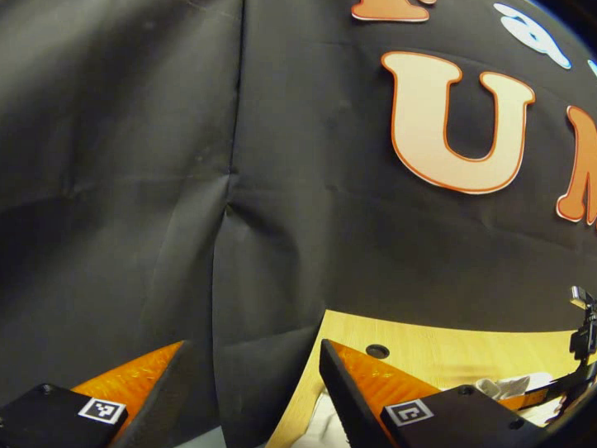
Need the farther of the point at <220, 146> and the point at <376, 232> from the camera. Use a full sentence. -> Depth comparison of the point at <220, 146> and the point at <376, 232>: the farther is the point at <376, 232>.
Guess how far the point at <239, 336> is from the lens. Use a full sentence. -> The distance between the lens and the point at <239, 336> is 56.1 cm.
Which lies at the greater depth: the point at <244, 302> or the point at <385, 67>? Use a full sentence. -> As for the point at <244, 302> and the point at <385, 67>, the farther away is the point at <244, 302>.
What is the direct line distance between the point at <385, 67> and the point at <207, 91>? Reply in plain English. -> Straight-line distance, the point at <385, 67> to the point at <207, 91>: 35.6 cm.
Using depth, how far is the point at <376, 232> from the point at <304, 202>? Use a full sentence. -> The distance of the point at <376, 232> from the point at <304, 202> is about 17.5 cm.
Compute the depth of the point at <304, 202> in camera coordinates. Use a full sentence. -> The range from the camera to the point at <304, 202> is 52.5 cm.
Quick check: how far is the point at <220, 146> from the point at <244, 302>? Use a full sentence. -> The 3D distance between the point at <220, 146> and the point at <244, 302> comes to 37.4 cm.
